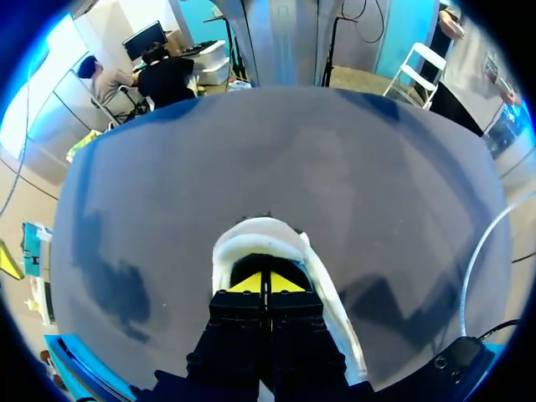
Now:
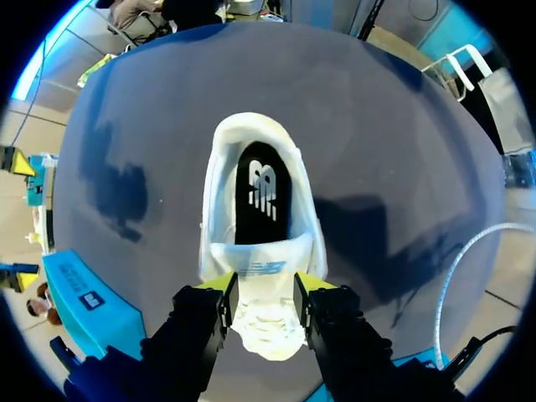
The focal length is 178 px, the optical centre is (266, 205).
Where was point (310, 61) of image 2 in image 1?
[292, 127]
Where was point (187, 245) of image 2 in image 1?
hidden
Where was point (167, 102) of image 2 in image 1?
[152, 194]
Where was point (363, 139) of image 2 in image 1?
[365, 199]
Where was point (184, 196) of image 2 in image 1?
[190, 300]
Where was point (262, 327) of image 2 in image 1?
out of view
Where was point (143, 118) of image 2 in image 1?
[130, 211]
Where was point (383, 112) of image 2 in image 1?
[377, 161]
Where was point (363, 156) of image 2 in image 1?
[371, 217]
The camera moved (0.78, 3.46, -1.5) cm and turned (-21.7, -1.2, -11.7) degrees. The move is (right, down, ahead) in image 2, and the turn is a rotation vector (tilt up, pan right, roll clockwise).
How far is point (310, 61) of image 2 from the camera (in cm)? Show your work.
Match in image 1: (292, 127)
Lens distortion: too large to triangulate
Estimated depth ≈ 21.0 cm
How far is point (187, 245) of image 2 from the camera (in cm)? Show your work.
Match in image 1: hidden, so can't triangulate
Estimated depth ≈ 23.2 cm
